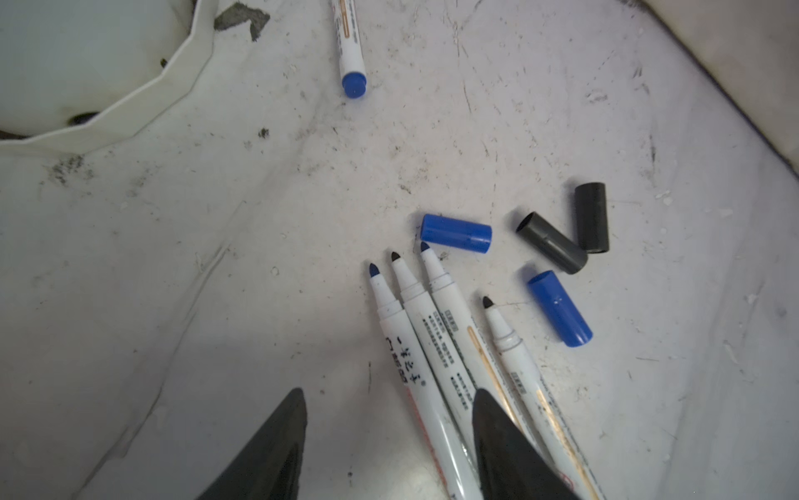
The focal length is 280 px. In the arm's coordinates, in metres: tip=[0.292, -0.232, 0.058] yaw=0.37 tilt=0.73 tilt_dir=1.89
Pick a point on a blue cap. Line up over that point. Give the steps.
Blue cap: pixel (447, 231)
Going straight down, the gripper lands at: (385, 384)
Error right in the picture: about 0.030 m
Error up in the picture: about 0.068 m
Picture right, in the arm's axes = (cos(yaw), sin(yaw)) = (cos(0.37), sin(0.37)) = (0.932, 0.362)
Picture up, in the arm's axes = (-sin(yaw), cos(yaw)) = (-0.362, 0.932)
Move = error right * picture right + error up * picture up = 0.030 * (0.932, 0.362) + 0.068 * (-0.362, 0.932) = (0.003, 0.074) m
Goal = tip + move = (0.292, -0.232) + (0.003, 0.074) = (0.295, -0.158) m
Distance to move = sqrt(0.003^2 + 0.074^2) = 0.074 m
Lined up before moving (within 0.02 m)? 0.074 >= 0.02, so no
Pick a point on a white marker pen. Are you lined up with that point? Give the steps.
White marker pen: pixel (459, 478)
Going straight down, the gripper lands at: (385, 384)
Error right in the picture: about 0.032 m
Error up in the picture: about -0.035 m
Picture right, in the arm's axes = (cos(yaw), sin(yaw)) = (cos(0.37), sin(0.37)) = (0.932, 0.362)
Picture up, in the arm's axes = (-sin(yaw), cos(yaw)) = (-0.362, 0.932)
Move = error right * picture right + error up * picture up = 0.032 * (0.932, 0.362) + (-0.035) * (-0.362, 0.932) = (0.042, -0.021) m
Goal = tip + move = (0.292, -0.232) + (0.042, -0.021) = (0.334, -0.253) m
Distance to move = sqrt(0.042^2 + (-0.021)^2) = 0.047 m
Lined up (within 0.02 m)? 0.047 >= 0.02, so no
